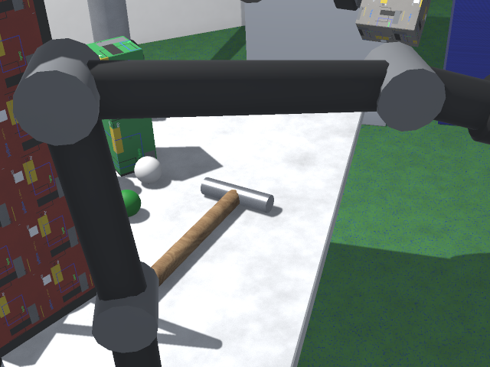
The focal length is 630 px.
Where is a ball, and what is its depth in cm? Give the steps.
Position in the image: (148, 170)
Edges: (142, 157), (154, 181)
Size in pixels = sqrt((154 - 142)^2 + (181 - 157)^2) = 27 px
Physical size: about 4.1 cm
Distance = focal length * physical size / size in pixels = 630 * 4.1 / 27 = 95.7 cm
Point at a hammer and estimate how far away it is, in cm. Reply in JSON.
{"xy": [210, 221], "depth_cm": 86.4}
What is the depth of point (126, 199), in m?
0.895
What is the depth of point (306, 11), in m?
2.259
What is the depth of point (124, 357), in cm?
55.1
